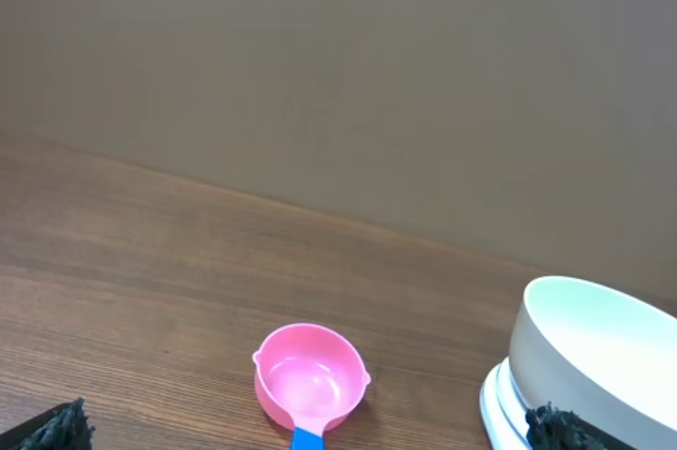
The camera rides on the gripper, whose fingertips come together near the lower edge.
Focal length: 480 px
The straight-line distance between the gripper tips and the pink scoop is 244 millimetres.
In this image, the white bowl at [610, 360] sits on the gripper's right.
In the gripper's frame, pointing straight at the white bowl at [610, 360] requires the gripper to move down.
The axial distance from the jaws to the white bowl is 239 millimetres.
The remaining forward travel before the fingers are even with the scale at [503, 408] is 186 millimetres.
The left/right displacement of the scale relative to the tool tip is 130 millimetres to the right.
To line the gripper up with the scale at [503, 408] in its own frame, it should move 130 millimetres to the right and 166 millimetres down.
